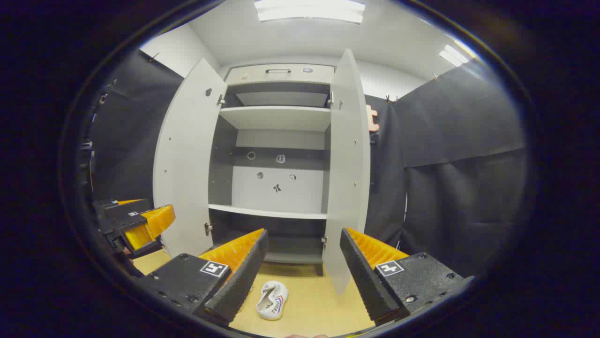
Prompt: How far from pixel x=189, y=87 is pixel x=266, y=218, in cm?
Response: 75.4 centimetres

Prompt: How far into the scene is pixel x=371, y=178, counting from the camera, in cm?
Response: 108.5 centimetres

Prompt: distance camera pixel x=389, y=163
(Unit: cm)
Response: 107.8 centimetres

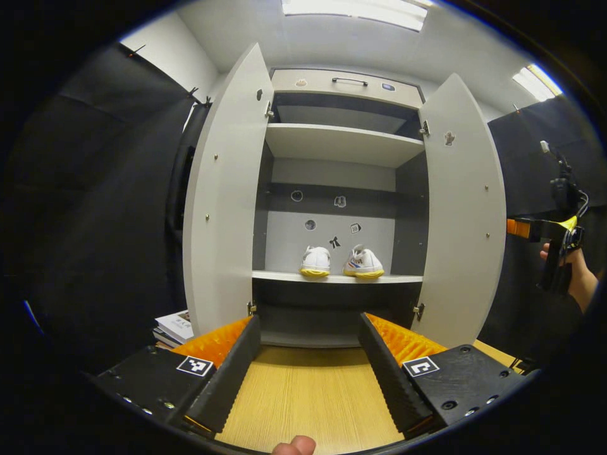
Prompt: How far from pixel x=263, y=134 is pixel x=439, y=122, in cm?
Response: 46.8 centimetres

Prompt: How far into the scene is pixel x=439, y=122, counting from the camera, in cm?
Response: 36.9 centimetres

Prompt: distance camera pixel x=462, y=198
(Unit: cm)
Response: 32.0 centimetres

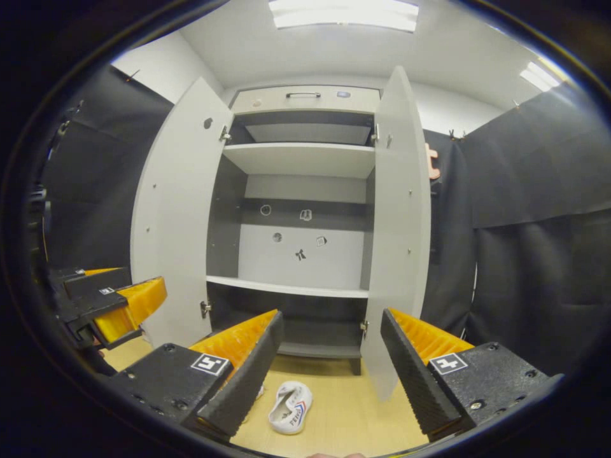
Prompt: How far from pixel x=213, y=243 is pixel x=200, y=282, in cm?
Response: 14.9 centimetres

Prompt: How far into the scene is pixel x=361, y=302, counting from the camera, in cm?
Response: 58.0 centimetres

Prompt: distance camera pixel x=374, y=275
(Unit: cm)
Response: 44.6 centimetres

